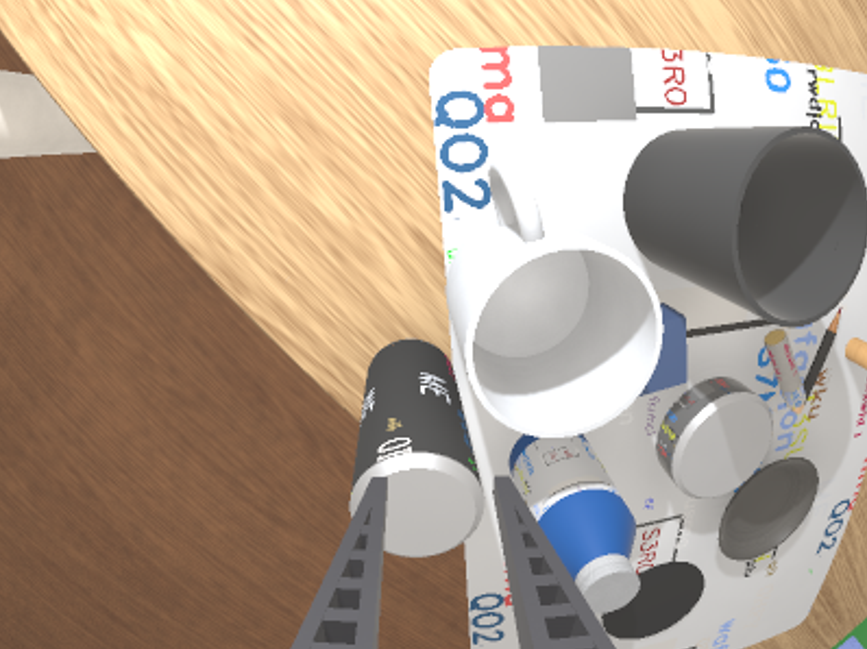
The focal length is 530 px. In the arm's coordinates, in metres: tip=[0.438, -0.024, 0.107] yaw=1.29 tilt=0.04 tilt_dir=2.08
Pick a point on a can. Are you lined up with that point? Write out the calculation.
Can: at (417, 451)
Spot straight below the gripper: (416, 288)
Gap right in the picture ≈ -0.004 m
Gap up in the picture ≈ -0.030 m
Picture right, in the arm's axes = (cos(yaw), sin(yaw)) = (cos(1.29), sin(1.29)) = (0.277, 0.961)
Picture up, in the arm's axes = (-sin(yaw), cos(yaw)) = (-0.961, 0.277)
Move = gap right × picture right + gap up × picture up = -0.004 × (0.277, 0.961) + (-0.030) × (-0.961, 0.277) = (0.028, -0.012) m
New position = tip + move = (0.438, -0.024) + (0.028, -0.012) = (0.466, -0.036) m
Distance to move = √(0.028² + (-0.012)²) = 0.030 m
Lined up (within 0.02 m)? 0.030 ≥ 0.02, so no
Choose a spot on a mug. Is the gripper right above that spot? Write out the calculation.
Mug: at (550, 319)
Spot straight below the gripper: (416, 288)
Gap right in the picture ≈ 0.079 m
Gap up in the picture ≈ -0.019 m
Picture right, in the arm's axes = (cos(yaw), sin(yaw)) = (cos(1.29), sin(1.29)) = (0.277, 0.961)
Picture up, in the arm's axes = (-sin(yaw), cos(yaw)) = (-0.961, 0.277)
Move = gap right × picture right + gap up × picture up = 0.079 × (0.277, 0.961) + (-0.019) × (-0.961, 0.277) = (0.040, 0.071) m
New position = tip + move = (0.438, -0.024) + (0.040, 0.071) = (0.478, 0.047) m
Distance to move = √(0.040² + 0.071²) = 0.081 m
Lined up (within 0.02 m)? 0.081 ≥ 0.02, so no
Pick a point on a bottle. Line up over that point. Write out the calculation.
Bottle: at (580, 515)
Spot straight below the gripper: (416, 288)
Gap right in the picture ≈ 0.080 m
Gap up in the picture ≈ -0.094 m
Picture right, in the arm's axes = (cos(yaw), sin(yaw)) = (cos(1.29), sin(1.29)) = (0.277, 0.961)
Picture up, in the arm's axes = (-sin(yaw), cos(yaw)) = (-0.961, 0.277)
Move = gap right × picture right + gap up × picture up = 0.080 × (0.277, 0.961) + (-0.094) × (-0.961, 0.277) = (0.112, 0.051) m
New position = tip + move = (0.438, -0.024) + (0.112, 0.051) = (0.550, 0.027) m
Distance to move = √(0.112² + 0.051²) = 0.123 m
Already lined up (within 0.02 m)? 0.123 ≥ 0.02, so no
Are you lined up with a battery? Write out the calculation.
Battery: at (785, 369)
Spot straight below the gripper: (416, 288)
Gap right in the picture ≈ 0.262 m
Gap up in the picture ≈ -0.056 m
Picture right, in the arm's axes = (cos(yaw), sin(yaw)) = (cos(1.29), sin(1.29)) = (0.277, 0.961)
Picture up, in the arm's axes = (-sin(yaw), cos(yaw)) = (-0.961, 0.277)
Move = gap right × picture right + gap up × picture up = 0.262 × (0.277, 0.961) + (-0.056) × (-0.961, 0.277) = (0.126, 0.236) m
New position = tip + move = (0.438, -0.024) + (0.126, 0.236) = (0.564, 0.212) m
Distance to move = √(0.126² + 0.236²) = 0.268 m
Lined up (within 0.02 m)? 0.268 ≥ 0.02, so no
